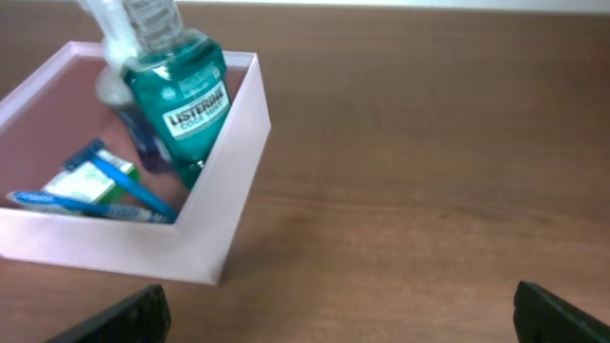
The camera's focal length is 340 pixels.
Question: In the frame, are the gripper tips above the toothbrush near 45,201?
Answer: No.

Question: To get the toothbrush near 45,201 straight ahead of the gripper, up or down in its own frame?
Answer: Down.

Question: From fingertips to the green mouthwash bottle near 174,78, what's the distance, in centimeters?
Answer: 22.0 centimeters.

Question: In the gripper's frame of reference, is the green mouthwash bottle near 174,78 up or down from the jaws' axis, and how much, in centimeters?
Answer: Up by 3.3 centimeters.

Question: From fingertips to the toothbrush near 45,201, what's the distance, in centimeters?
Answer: 31.3 centimeters.

